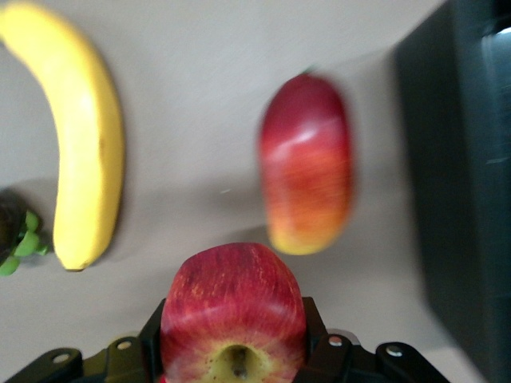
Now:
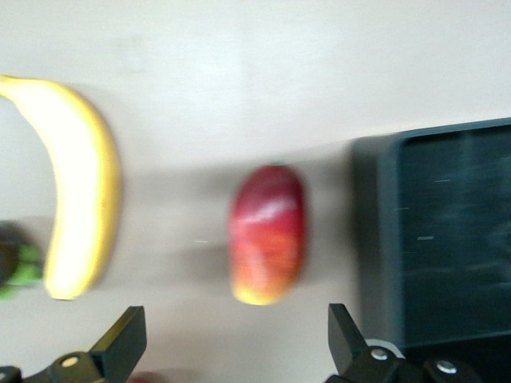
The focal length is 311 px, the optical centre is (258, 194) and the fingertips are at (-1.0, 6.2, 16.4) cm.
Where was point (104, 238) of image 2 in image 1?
[106, 188]
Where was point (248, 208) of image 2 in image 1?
[279, 129]
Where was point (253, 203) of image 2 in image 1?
[285, 121]
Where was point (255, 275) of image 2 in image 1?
[296, 212]
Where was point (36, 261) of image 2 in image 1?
[38, 229]
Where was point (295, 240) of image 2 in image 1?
[342, 160]
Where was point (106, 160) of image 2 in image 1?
[102, 93]
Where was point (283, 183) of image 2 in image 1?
[319, 93]
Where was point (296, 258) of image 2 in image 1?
[345, 183]
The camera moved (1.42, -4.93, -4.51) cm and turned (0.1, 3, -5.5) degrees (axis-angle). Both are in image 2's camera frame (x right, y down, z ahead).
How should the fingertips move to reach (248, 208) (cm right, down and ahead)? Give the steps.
Same point in image 1: (279, 129)
Lens distortion: small
Without the rotation = (279, 129) rotated by (-0.1, -3, 5.5) degrees = (269, 131)
Disparity in y = 131 - 208 = -77 px
Pixels from centre = 131 - 194 = -63 px
Depth = (focal length * move down - pixels from centre * move ahead) / disparity = (311 * (-4.93) - (-63) * (-4.51)) / (-77) = (-1533.23 - 284.13) / (-77) = -1817.36 / (-77) = 23.6 cm
Right of the camera = (x - centre x) * depth / focal length = (248 - 258) * 23.6 / 311 = -0.8 cm
Down from the camera = (y - centre y) * depth / focal length = (208 - 194) * 23.6 / 311 = 1.1 cm
Offset = (right, down, depth) - fingertips = (-0.8, 1.1, 23.6) - (-1.0, 6.2, 16.4) = (0.2, -5.1, 7.2) cm
Would closing now pinch that exact spot? no
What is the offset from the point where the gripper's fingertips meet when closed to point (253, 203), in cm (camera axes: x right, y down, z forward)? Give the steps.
Same point in image 1: (285, 121)
Lens distortion: small
Without the rotation = (285, 121) rotated by (-0.1, -3, 5.5) degrees = (275, 124)
Disparity in y = 124 - 203 = -79 px
Pixels from centre = 124 - 194 = -70 px
Depth = (focal length * move down - pixels from centre * move ahead) / disparity = (311 * (-4.93) - (-70) * (-4.51)) / (-79) = (-1533.23 - 315.7) / (-79) = -1848.93 / (-79) = 23.4 cm
Right of the camera = (x - centre x) * depth / focal length = (253 - 258) * 23.4 / 311 = -0.4 cm
Down from the camera = (y - centre y) * depth / focal length = (203 - 194) * 23.4 / 311 = 0.7 cm
Offset = (right, down, depth) - fingertips = (-0.4, 0.7, 23.4) - (-1.0, 6.2, 16.4) = (0.6, -5.5, 7.0) cm
Would closing now pinch that exact spot? no
